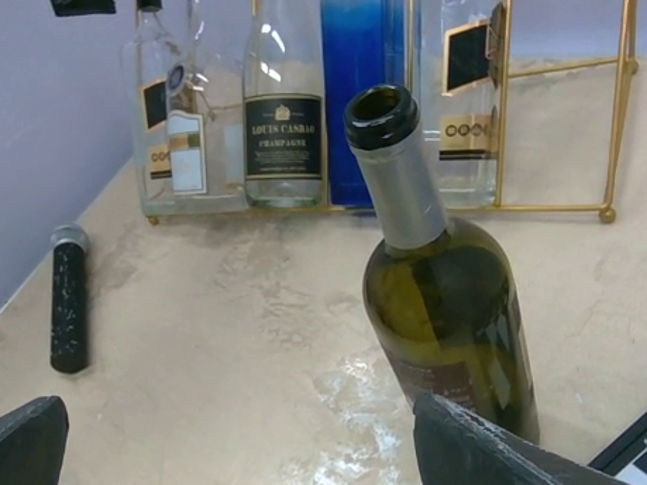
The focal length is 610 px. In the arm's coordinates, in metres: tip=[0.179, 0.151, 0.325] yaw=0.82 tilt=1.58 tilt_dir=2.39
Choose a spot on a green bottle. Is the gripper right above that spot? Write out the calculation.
Green bottle: pixel (450, 310)
Spot straight below the gripper: below the picture
Offset right in the picture ≈ 0.057 m
Offset up in the picture ≈ 0.124 m
Picture right, in the arm's axes = (cos(yaw), sin(yaw)) = (cos(0.82), sin(0.82)) = (0.682, 0.731)
Picture up, in the arm's axes = (-sin(yaw), cos(yaw)) = (-0.731, 0.682)
Move = offset right × picture right + offset up × picture up = 0.057 × (0.682, 0.731) + 0.124 × (-0.731, 0.682) = (-0.052, 0.126) m
New position = tip + move = (0.179, 0.151) + (-0.052, 0.126) = (0.127, 0.277) m
Length of the move = √((-0.052)² + 0.126²) = 0.136 m
Lined up (within 0.02 m)? 0.136 ≥ 0.02, so no
